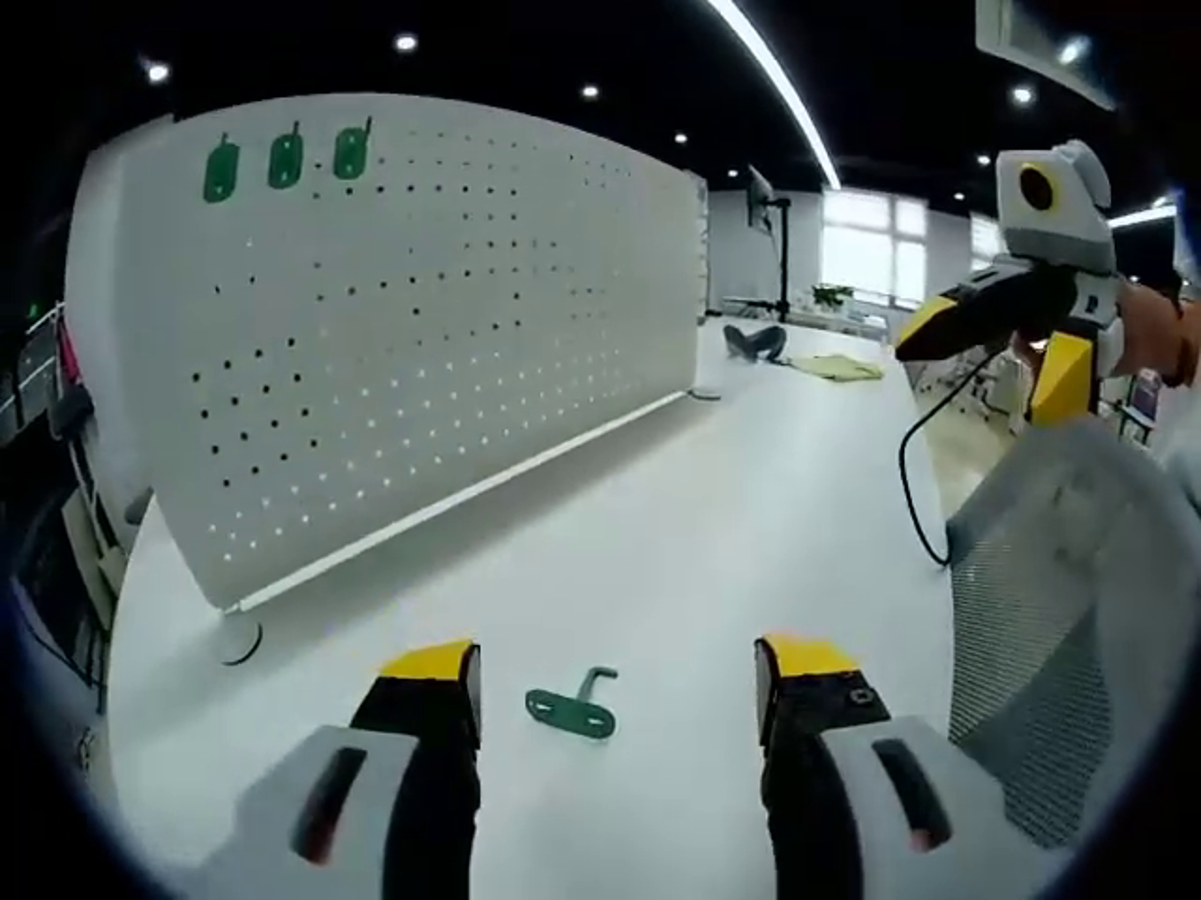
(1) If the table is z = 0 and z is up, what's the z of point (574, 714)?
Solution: 17 millimetres
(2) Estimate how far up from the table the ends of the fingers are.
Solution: 91 millimetres
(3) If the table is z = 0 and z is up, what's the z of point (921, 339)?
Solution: 180 millimetres
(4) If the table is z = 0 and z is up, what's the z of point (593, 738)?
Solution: 0 millimetres
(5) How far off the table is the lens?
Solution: 191 millimetres
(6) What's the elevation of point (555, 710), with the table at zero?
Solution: 17 millimetres
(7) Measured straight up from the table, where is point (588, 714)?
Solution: 18 millimetres
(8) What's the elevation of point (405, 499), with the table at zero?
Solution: 27 millimetres
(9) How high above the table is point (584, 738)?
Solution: 0 millimetres
